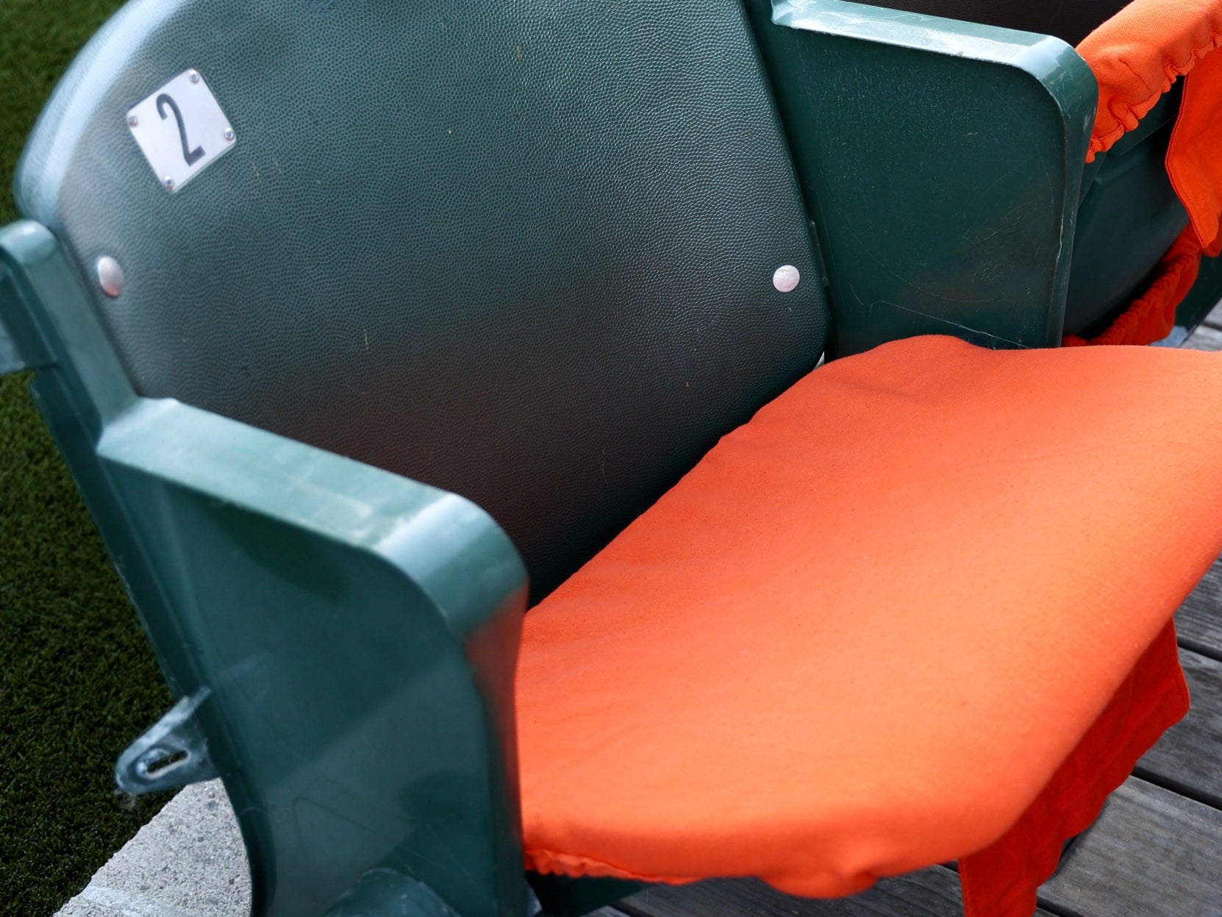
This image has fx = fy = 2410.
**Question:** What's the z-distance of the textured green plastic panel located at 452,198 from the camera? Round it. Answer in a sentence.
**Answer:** The camera sees the textured green plastic panel located at 452,198 at a depth of 5 ft.

